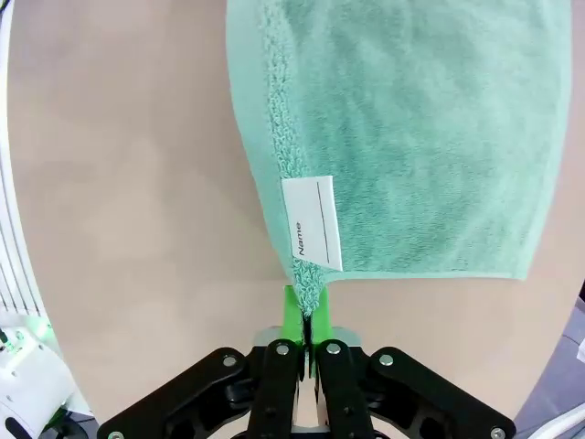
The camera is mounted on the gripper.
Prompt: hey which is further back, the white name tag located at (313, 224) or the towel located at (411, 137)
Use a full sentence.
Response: Between the white name tag located at (313, 224) and the towel located at (411, 137), the object deeper in the scene is the towel.

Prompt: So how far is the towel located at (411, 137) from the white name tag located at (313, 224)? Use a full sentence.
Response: Between the towel located at (411, 137) and the white name tag located at (313, 224), the distance is 13.7 cm.

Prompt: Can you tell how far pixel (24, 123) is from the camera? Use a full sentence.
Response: Judging by eye, pixel (24, 123) is 19.6 cm from the camera.

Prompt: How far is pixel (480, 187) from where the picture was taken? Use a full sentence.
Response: The camera sees pixel (480, 187) at a depth of 23.4 cm.

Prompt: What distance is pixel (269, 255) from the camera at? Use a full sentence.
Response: The camera sees pixel (269, 255) at a depth of 24.6 cm.

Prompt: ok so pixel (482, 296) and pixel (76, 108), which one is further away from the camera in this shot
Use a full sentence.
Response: Of pixel (482, 296) and pixel (76, 108), the more distant from the viewpoint is pixel (482, 296).

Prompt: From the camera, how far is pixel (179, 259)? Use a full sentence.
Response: The distance between the lens and pixel (179, 259) is 24.4 cm.

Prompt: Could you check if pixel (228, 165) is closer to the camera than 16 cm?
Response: nope

